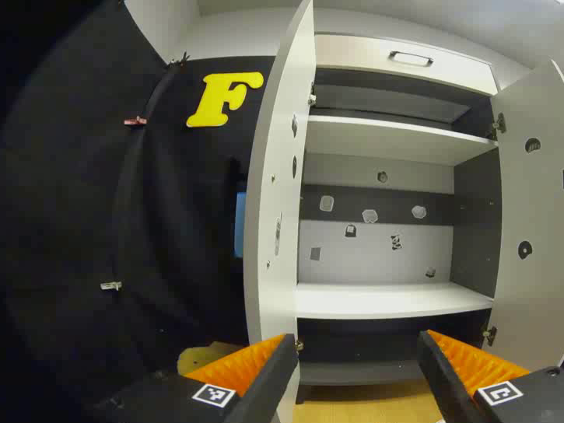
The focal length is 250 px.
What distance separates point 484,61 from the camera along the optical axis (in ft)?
1.45

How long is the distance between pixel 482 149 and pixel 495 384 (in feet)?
2.14

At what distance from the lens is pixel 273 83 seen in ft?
0.77

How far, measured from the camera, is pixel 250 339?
214 millimetres

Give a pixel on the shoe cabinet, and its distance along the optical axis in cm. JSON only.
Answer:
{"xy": [394, 141], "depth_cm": 56.2}

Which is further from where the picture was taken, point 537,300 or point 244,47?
point 244,47

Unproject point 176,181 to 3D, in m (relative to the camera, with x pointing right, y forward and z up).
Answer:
(-0.410, 0.883, 0.127)

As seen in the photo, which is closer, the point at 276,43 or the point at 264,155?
the point at 264,155

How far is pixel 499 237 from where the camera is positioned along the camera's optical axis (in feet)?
1.28

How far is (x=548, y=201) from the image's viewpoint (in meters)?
0.25

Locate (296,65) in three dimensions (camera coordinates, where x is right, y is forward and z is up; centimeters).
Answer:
(0.4, 29.6, 23.2)

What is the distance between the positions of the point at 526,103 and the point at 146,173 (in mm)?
1216

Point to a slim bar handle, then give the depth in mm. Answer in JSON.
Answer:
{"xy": [410, 58], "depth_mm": 490}

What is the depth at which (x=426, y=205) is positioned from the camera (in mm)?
664

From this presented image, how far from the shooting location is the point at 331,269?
71.6cm

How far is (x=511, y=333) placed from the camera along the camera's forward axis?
11.00 inches

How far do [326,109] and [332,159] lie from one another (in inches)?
7.94

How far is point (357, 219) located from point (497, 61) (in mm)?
1726

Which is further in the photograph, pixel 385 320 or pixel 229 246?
pixel 229 246
